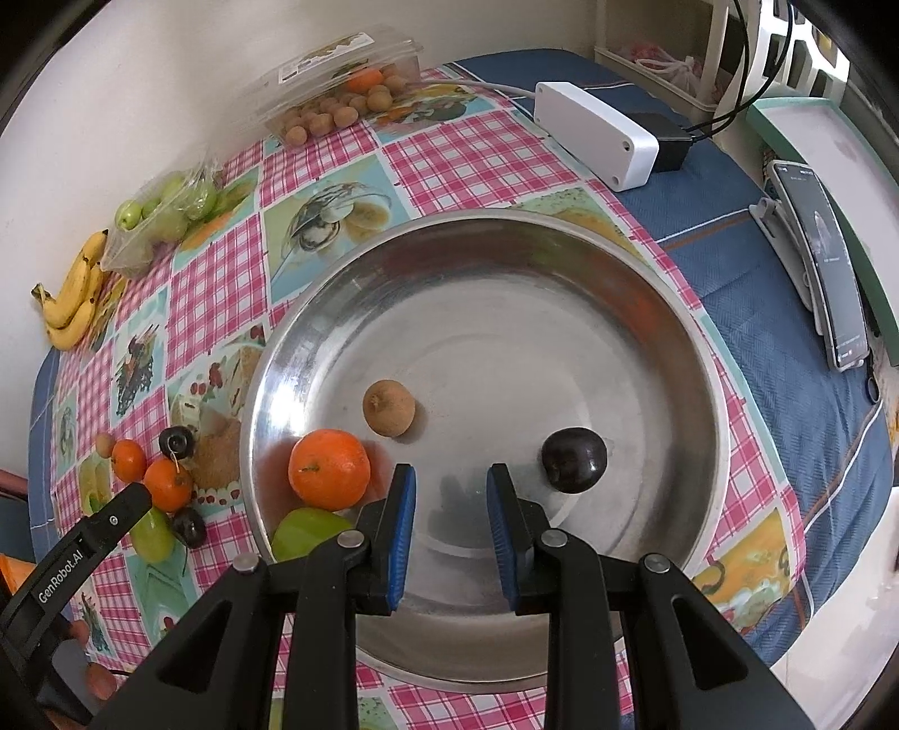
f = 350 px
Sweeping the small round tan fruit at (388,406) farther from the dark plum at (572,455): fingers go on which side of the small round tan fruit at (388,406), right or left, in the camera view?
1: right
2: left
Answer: 1
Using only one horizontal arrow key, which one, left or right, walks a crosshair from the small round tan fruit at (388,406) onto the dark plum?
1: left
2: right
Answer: 2
